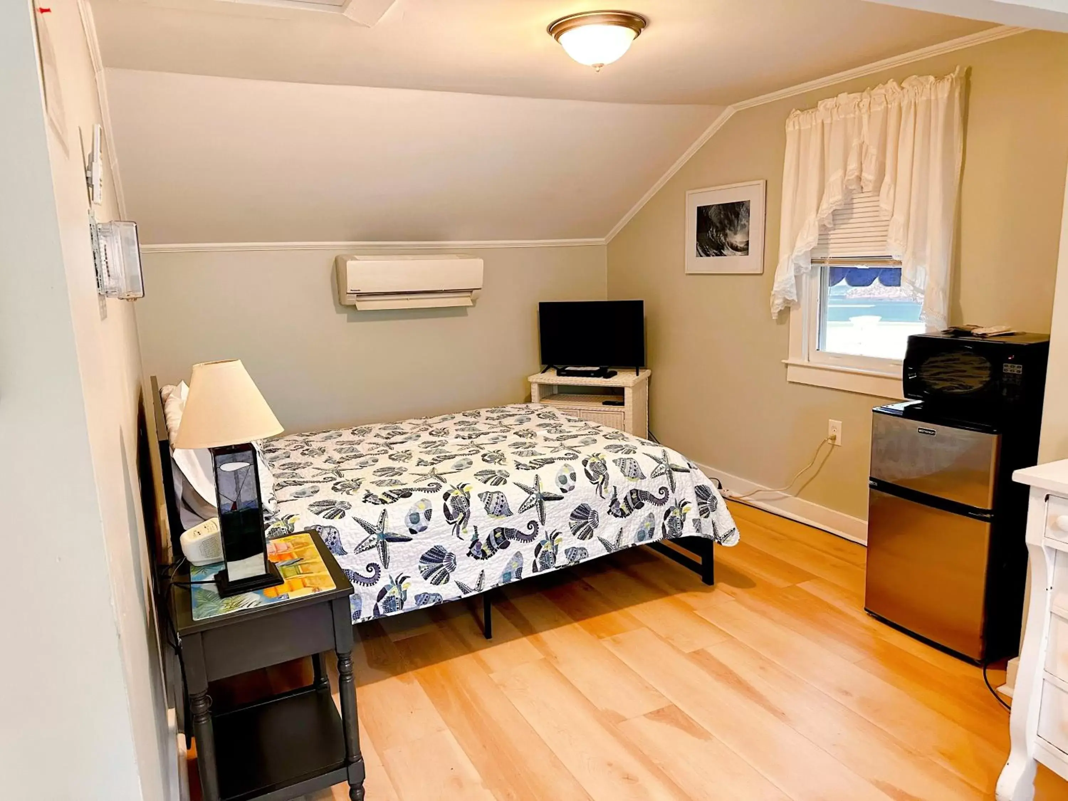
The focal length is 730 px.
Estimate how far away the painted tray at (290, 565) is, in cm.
189.6
